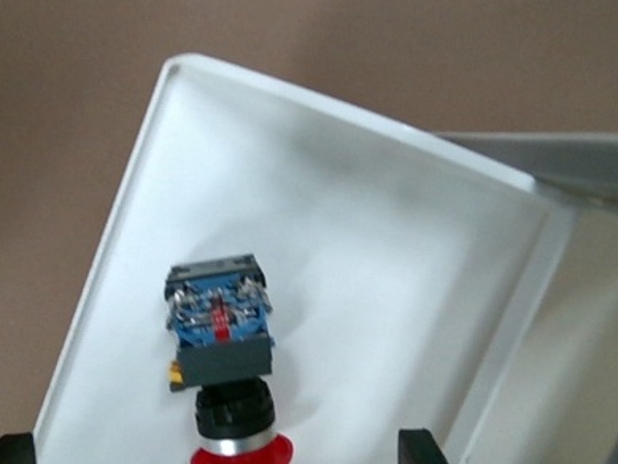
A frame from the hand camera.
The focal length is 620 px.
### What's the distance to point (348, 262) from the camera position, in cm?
24cm.

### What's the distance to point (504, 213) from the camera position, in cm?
21cm.

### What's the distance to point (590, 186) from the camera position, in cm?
17cm.

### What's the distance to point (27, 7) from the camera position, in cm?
34cm.

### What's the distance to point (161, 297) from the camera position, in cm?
23cm.

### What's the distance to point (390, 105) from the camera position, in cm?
39cm.

